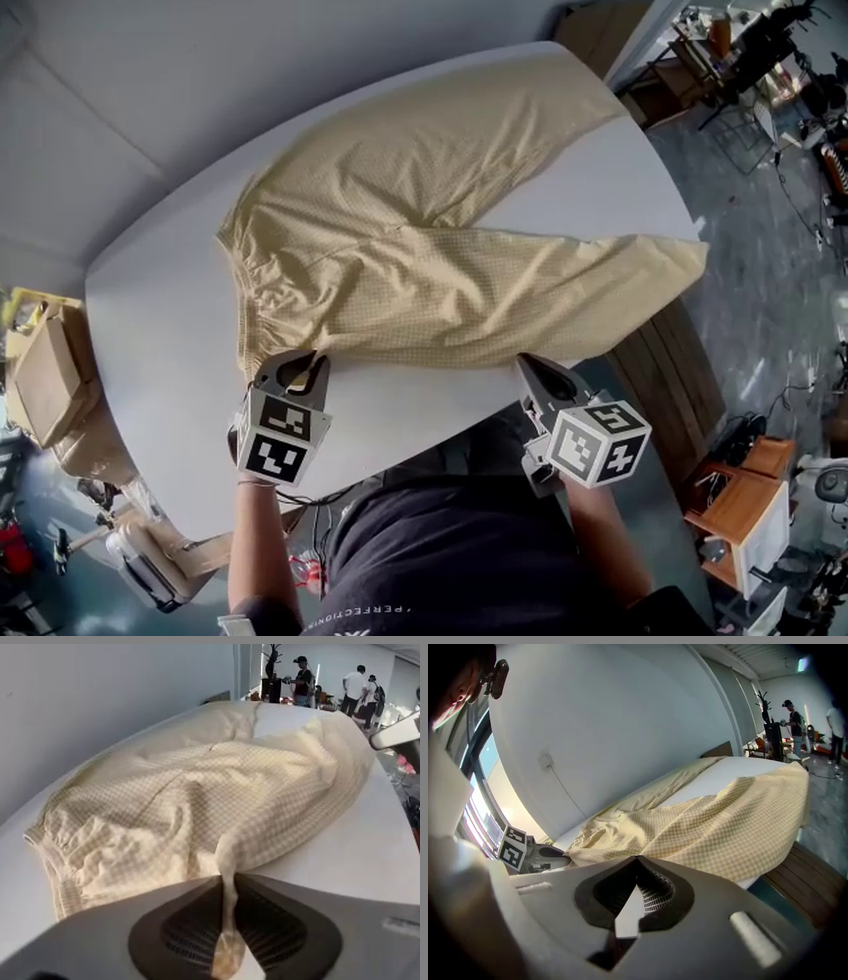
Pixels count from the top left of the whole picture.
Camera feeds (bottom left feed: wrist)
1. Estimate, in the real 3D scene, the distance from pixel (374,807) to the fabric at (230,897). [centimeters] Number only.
21.4
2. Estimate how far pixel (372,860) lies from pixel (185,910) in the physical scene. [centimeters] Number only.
17.1
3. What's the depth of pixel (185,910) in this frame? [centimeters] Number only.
7.1
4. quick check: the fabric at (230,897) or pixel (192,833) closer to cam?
fabric at (230,897)
